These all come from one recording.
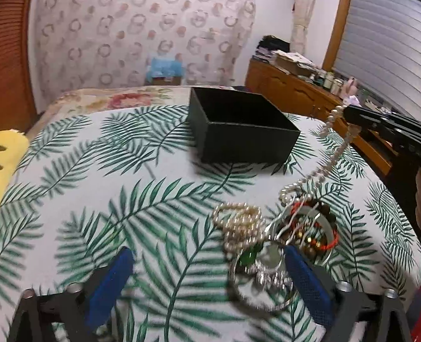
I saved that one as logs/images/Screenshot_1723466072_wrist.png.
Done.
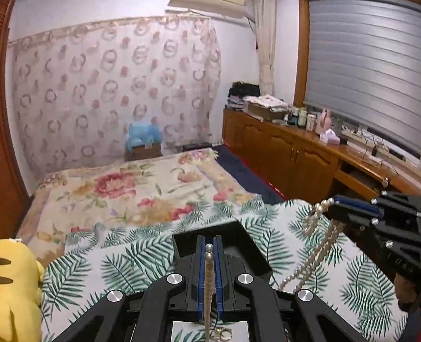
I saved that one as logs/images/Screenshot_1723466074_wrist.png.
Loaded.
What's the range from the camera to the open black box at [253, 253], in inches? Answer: 11.9 inches.
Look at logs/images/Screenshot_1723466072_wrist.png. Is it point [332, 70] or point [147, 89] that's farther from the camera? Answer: Point [332, 70].
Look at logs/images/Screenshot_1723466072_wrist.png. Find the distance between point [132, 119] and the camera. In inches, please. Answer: 11.8 inches.
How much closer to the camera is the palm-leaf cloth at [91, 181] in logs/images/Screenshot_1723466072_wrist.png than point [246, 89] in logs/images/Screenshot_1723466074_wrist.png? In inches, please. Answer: 73.9 inches.
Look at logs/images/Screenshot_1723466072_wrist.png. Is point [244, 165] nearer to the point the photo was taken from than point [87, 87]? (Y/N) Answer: Y.
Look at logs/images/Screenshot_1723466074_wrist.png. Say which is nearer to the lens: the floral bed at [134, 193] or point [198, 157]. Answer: The floral bed at [134, 193].
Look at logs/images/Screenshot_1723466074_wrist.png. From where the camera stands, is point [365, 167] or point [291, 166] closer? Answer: Point [365, 167].
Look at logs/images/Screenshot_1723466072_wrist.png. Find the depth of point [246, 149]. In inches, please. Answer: 9.2 inches.
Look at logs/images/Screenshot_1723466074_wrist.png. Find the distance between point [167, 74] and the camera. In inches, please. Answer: 72.0 inches.
